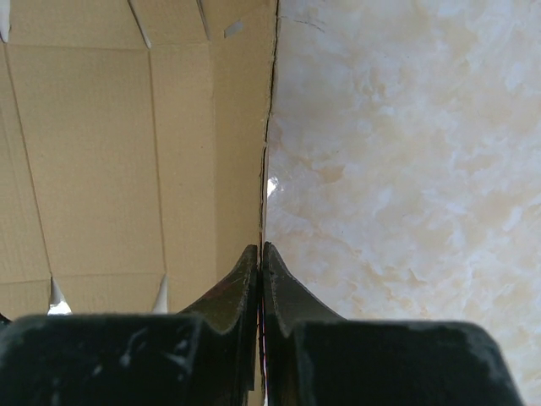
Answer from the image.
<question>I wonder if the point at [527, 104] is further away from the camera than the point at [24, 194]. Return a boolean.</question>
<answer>True</answer>
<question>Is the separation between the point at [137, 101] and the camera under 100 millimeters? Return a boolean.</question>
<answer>False</answer>
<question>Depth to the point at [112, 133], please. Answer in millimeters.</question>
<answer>234</answer>
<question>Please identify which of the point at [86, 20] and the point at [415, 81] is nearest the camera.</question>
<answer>point at [86, 20]</answer>
